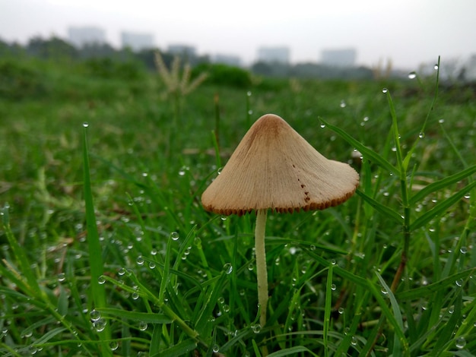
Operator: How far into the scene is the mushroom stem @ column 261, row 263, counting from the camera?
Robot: The picture puts the mushroom stem @ column 261, row 263 at a depth of 0.124 metres.
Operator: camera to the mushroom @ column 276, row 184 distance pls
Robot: From where the picture was taken, the mushroom @ column 276, row 184 is about 0.114 metres away.
